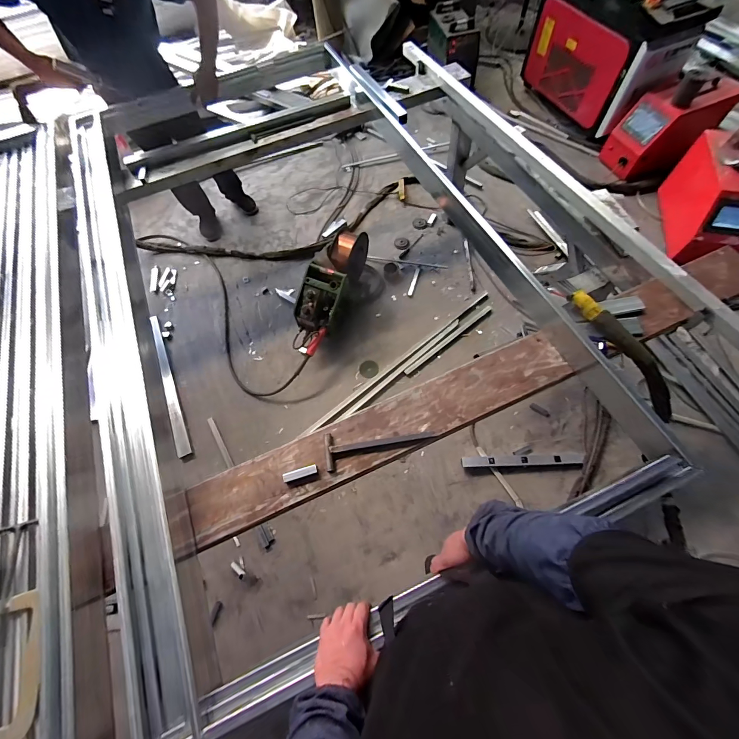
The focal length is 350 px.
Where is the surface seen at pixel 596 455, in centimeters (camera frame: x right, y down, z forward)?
(91.2, 34.4, 142.4)

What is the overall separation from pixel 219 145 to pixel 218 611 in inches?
70.97

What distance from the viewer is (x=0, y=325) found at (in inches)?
42.06

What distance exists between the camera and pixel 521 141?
1.324 meters

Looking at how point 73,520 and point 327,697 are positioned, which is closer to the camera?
point 327,697

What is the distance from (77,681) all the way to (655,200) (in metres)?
3.013

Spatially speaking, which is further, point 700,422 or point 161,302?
point 161,302

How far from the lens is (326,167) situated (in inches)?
88.00

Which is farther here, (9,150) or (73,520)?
(9,150)

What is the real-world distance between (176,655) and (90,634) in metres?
0.211

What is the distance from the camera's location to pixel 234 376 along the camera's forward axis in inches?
67.75

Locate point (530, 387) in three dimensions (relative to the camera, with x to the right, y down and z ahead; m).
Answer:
(0.416, 0.045, 0.915)

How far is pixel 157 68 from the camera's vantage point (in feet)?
4.996

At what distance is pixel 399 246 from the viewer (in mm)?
2006

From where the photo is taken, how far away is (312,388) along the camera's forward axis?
1.644 m

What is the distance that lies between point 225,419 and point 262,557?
60.3 cm

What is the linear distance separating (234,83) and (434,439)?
70.22 inches

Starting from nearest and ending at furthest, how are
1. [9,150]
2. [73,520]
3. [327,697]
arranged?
[327,697] < [73,520] < [9,150]

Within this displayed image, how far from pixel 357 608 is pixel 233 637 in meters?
0.908

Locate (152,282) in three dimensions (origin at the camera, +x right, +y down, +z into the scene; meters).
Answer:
(-1.210, -0.484, 1.977)

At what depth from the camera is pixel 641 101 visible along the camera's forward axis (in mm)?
1984

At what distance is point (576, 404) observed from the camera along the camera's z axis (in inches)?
59.44

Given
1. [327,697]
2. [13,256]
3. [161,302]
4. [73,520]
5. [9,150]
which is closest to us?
[327,697]
